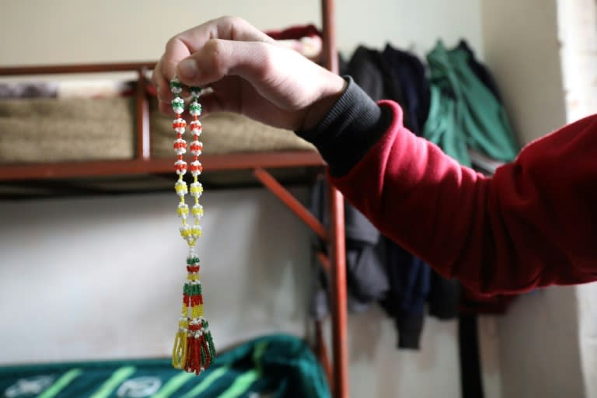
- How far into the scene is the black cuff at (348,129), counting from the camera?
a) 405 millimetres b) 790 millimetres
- a) 405 millimetres
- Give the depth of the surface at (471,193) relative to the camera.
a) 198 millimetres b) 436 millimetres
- b) 436 millimetres
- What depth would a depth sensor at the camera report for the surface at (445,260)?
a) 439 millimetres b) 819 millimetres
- a) 439 millimetres
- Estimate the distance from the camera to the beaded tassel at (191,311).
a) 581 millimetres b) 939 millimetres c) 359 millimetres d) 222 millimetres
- c) 359 millimetres
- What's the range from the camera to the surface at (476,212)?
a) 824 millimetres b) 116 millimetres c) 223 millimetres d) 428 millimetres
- d) 428 millimetres
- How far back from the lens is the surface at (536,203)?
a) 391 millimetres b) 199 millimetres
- a) 391 millimetres
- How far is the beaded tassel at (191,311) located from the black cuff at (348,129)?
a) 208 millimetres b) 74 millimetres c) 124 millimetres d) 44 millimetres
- a) 208 millimetres
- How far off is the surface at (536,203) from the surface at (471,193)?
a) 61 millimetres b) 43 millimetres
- a) 61 millimetres
